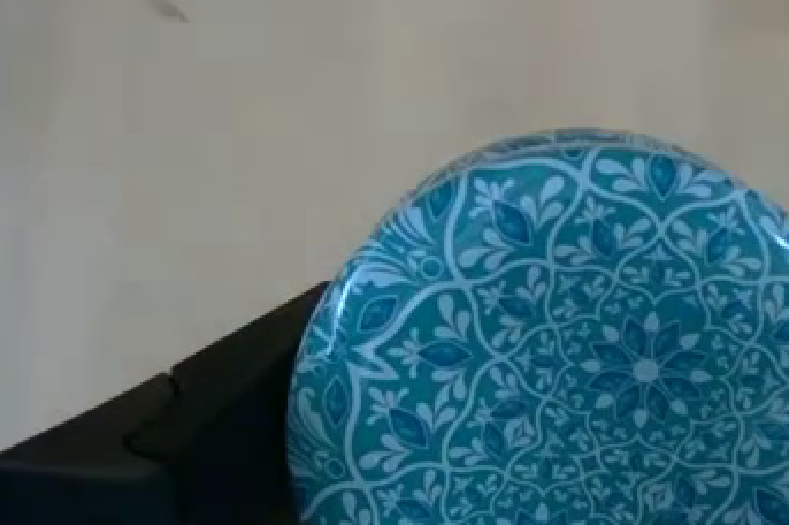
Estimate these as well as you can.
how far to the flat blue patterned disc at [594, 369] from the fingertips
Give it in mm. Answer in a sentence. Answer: It's 39 millimeters.
